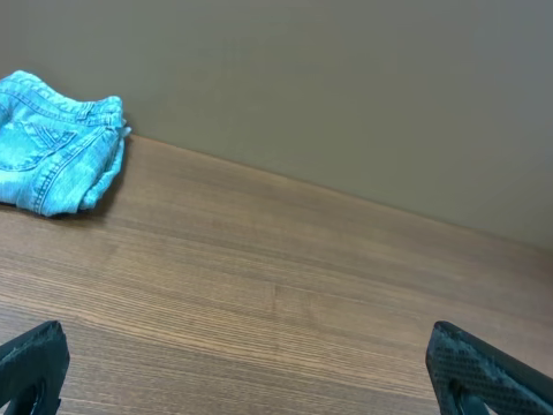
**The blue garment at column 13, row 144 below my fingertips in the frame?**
no

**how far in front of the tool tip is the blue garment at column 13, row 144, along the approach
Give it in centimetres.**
34.2 cm

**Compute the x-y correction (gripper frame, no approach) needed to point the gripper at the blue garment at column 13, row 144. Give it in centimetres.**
27.3 cm left; 4.9 cm down

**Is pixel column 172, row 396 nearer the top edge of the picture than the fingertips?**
no

